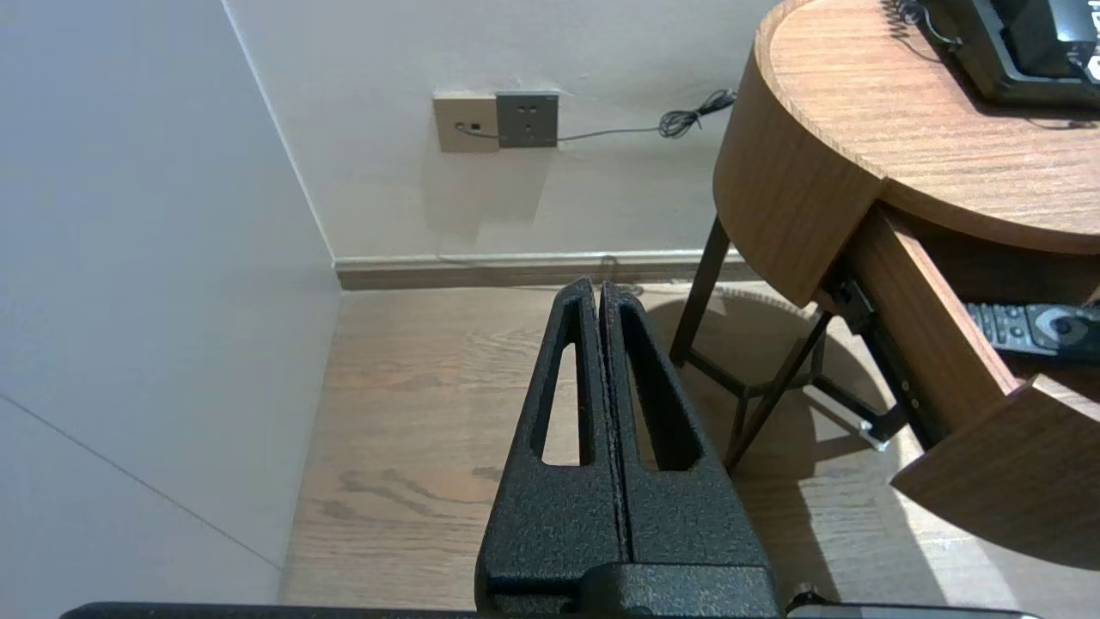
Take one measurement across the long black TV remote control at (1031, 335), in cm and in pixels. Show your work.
Real span ≈ 4.1 cm
Opposite edges: (1030, 355), (1035, 303)
Span in the image = √((1035 − 1030)² + (355 − 303)²) = 52 px
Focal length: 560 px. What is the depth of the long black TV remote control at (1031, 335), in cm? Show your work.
Distance from the camera = focal length × real span / span in the image = 560 × 4.1 / 52 = 44.2 cm
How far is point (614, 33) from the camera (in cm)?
70.8
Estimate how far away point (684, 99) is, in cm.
79.2
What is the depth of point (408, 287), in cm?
109.6
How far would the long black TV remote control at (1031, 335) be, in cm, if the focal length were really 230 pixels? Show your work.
Distance from the camera = focal length × real span / span in the image = 230 × 4.1 / 52 = 18.1 cm
